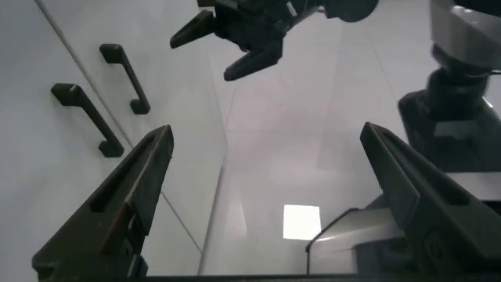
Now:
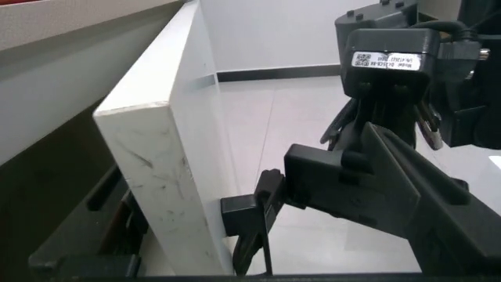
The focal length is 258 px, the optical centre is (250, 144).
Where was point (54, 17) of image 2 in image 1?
out of view
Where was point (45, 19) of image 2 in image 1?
out of view
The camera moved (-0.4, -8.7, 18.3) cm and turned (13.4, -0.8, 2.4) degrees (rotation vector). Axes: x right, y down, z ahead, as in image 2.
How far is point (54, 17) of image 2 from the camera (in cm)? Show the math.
Match in image 1: out of view, so can't triangulate
Estimated depth ≈ 21.7 cm
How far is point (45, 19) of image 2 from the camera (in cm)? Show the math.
Match in image 1: out of view, so can't triangulate
Estimated depth ≈ 20.9 cm
